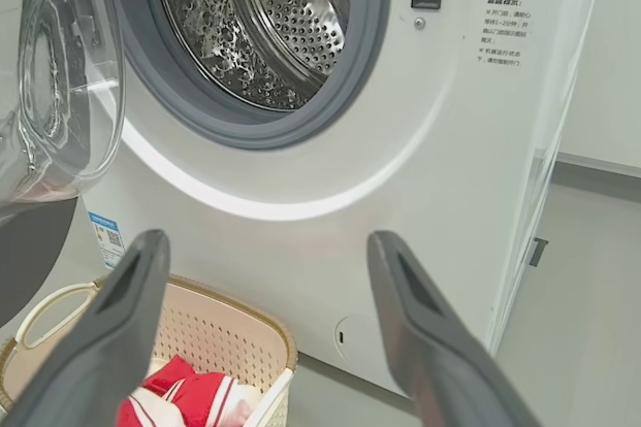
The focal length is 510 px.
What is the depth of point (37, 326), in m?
0.559
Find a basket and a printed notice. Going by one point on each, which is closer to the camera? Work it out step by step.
Basket: pixel (214, 330), depth: about 58.9 cm
Printed notice: pixel (508, 18), depth: about 33.0 cm
Depths: 33.0 < 58.9
Closer: printed notice
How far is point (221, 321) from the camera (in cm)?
57.8
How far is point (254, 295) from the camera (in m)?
0.629
